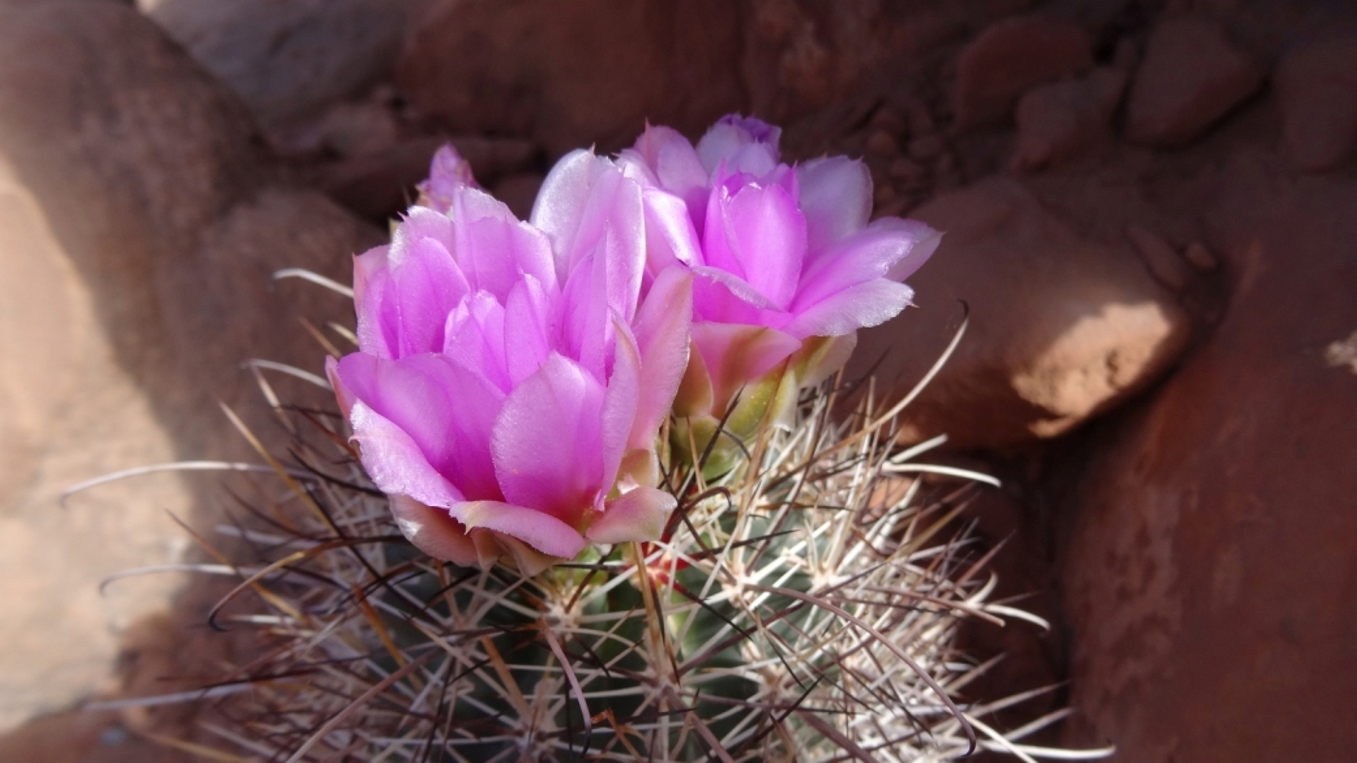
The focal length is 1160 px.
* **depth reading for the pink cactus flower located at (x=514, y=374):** 14 centimeters
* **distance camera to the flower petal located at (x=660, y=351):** 14 centimeters
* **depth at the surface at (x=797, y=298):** 16 centimeters
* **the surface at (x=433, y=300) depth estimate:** 14 centimeters
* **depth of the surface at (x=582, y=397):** 13 centimeters
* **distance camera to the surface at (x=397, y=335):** 14 centimeters
